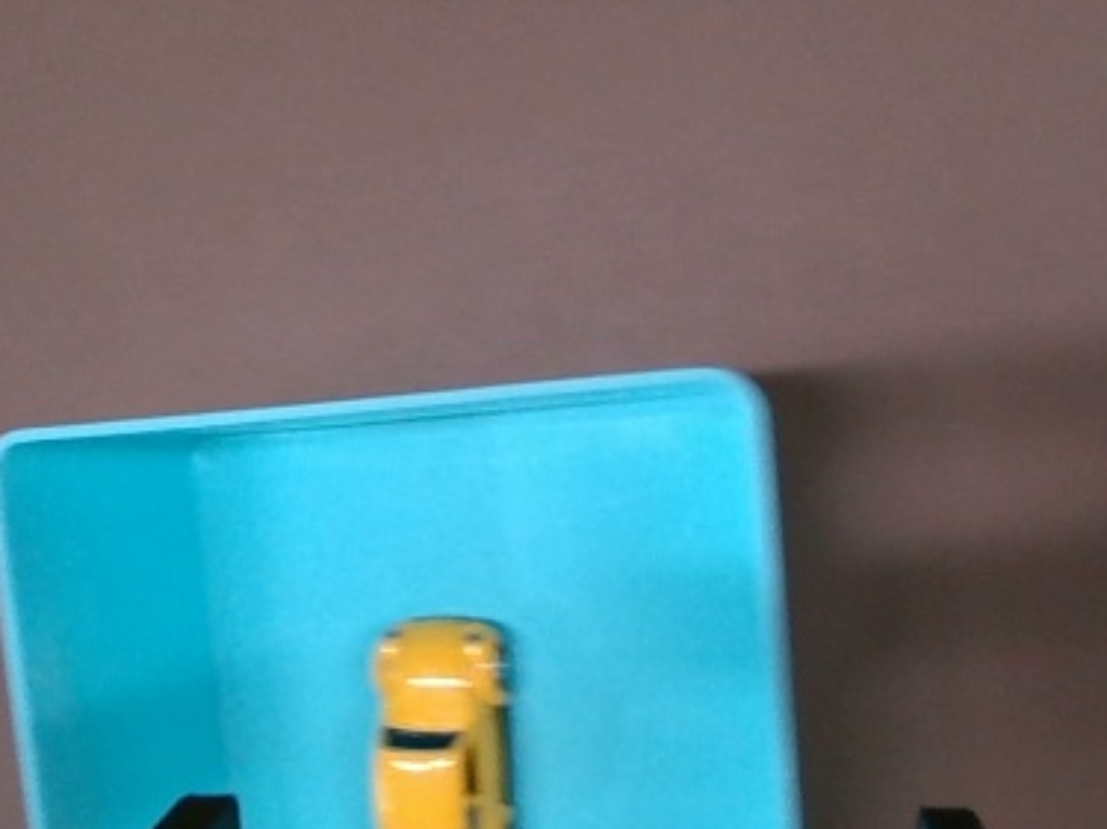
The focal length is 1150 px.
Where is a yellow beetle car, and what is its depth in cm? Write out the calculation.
Pixel: (444, 768)
Edge pixels: (373, 758), (509, 758)
Apparent span = 509 - 373 = 136 px
Actual span ≈ 5.0 cm
Depth = focal length · actual span / apparent span = 1150 · 5.0 / 136 = 42.3 cm
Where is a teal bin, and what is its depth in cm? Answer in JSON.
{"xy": [202, 573], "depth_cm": 45.7}
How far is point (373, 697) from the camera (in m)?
0.451
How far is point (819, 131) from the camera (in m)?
0.406
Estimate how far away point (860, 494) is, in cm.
41.3
